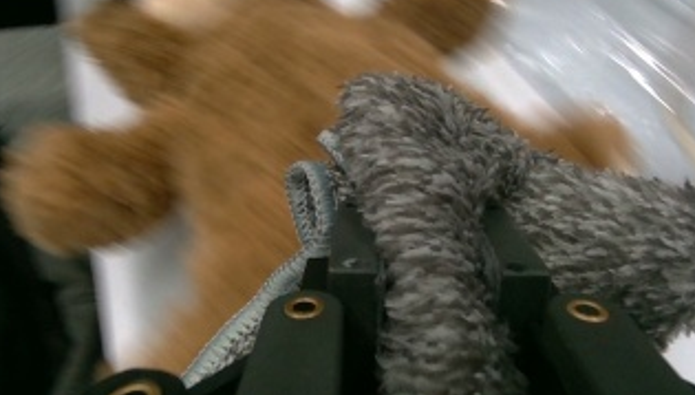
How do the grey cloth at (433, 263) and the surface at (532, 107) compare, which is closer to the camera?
the grey cloth at (433, 263)
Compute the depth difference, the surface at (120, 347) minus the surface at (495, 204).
roughly 13.4 centimetres
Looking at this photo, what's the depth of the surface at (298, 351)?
roughly 6.1 centimetres
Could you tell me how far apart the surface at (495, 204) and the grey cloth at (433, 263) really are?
roughly 2.9 centimetres
